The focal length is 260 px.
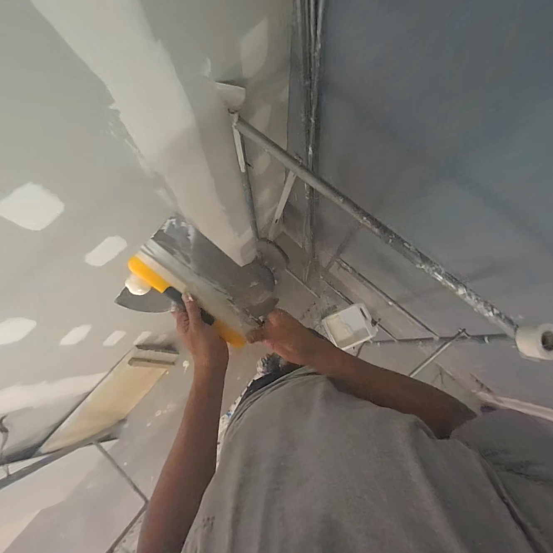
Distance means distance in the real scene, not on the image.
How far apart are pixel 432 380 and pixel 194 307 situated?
210.7 centimetres

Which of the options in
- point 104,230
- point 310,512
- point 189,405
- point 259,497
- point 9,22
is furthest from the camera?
point 104,230

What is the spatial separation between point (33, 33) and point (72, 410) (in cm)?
164.7

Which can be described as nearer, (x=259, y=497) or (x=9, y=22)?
(x=259, y=497)

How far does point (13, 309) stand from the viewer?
1014mm

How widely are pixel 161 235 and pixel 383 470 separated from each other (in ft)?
1.413

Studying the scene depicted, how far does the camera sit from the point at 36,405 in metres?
1.271

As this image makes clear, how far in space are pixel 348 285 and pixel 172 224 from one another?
6.236ft

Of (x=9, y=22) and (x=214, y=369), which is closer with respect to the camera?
(x=214, y=369)

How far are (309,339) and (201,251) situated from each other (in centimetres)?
25.6

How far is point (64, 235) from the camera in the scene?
1.110 m

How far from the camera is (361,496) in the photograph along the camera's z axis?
0.217 meters

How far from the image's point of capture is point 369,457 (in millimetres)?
249

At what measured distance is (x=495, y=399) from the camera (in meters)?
1.581

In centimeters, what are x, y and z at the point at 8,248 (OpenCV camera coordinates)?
(-97.3, -10.2, 96.1)

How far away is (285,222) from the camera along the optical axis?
217.5 centimetres

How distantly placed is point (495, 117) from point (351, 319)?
0.991m

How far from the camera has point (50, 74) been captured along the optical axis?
2.269ft

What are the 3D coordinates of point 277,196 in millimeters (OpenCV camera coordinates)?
(7, -515, 1695)

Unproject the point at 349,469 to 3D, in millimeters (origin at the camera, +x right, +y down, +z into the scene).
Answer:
(67, 178, 244)

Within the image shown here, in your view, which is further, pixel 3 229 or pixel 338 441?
pixel 3 229

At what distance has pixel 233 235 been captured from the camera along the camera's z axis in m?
1.655

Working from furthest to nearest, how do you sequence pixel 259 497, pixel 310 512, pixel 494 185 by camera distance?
pixel 494 185, pixel 259 497, pixel 310 512
